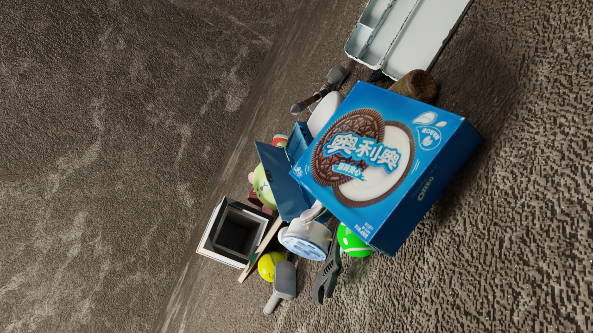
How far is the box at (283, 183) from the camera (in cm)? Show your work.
Edges: (257, 141), (288, 222)
Physical size across the line of sight ≈ 18.2 cm
Apparent size = √((288 - 257)² + (222 - 141)²) = 87 px
Focal length ≈ 430 px
Depth = focal length · physical size / apparent size = 430 · 18.2 / 87 = 90.0 cm
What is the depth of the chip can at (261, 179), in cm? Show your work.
Edges: (278, 134), (266, 212)
Physical size across the line of sight ≈ 23.6 cm
Apparent size = √((278 - 266)² + (212 - 134)²) = 79 px
Depth = focal length · physical size / apparent size = 430 · 23.6 / 79 = 128.5 cm
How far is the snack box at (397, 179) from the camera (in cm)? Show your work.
Edges: (452, 112), (357, 236)
Physical size across the line of sight ≈ 22.7 cm
Apparent size = √((452 - 357)² + (236 - 112)²) = 156 px
Depth = focal length · physical size / apparent size = 430 · 22.7 / 156 = 62.6 cm
